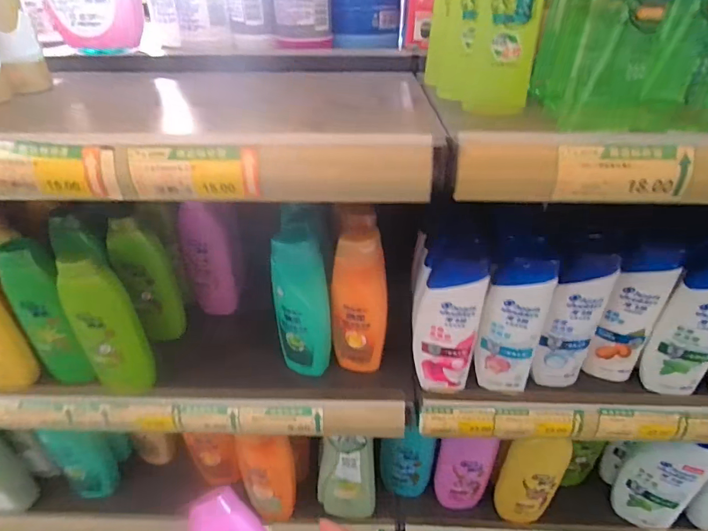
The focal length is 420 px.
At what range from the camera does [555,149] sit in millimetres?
277

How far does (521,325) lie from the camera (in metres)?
0.394

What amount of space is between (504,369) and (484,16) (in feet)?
1.031

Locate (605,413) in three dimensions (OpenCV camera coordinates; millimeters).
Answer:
(255, 150, 428)

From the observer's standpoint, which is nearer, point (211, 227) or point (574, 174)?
point (574, 174)

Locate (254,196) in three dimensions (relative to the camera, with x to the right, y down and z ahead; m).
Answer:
(-0.069, -0.048, 0.293)

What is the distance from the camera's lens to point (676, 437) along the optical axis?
0.431 metres

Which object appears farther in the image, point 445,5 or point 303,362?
point 303,362

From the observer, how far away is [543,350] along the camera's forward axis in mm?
427

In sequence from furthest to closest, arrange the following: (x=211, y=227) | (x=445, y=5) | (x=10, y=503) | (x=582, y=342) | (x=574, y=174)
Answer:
(x=10, y=503) > (x=211, y=227) > (x=582, y=342) > (x=445, y=5) > (x=574, y=174)

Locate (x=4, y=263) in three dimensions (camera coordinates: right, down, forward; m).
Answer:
(-0.310, -0.002, 0.373)

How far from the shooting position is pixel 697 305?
0.383m

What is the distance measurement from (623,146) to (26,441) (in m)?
0.789

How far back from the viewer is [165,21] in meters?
0.629

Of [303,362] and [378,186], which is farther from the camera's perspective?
[303,362]

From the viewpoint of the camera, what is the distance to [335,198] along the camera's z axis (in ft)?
0.970

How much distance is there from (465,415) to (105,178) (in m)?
0.383

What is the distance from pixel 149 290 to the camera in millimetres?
466

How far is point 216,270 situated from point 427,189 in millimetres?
321

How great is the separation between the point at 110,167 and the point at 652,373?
52.9 centimetres

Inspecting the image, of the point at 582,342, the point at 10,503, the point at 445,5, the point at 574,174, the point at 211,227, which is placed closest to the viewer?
the point at 574,174

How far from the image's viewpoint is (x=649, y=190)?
283mm

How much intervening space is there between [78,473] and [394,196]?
0.618m
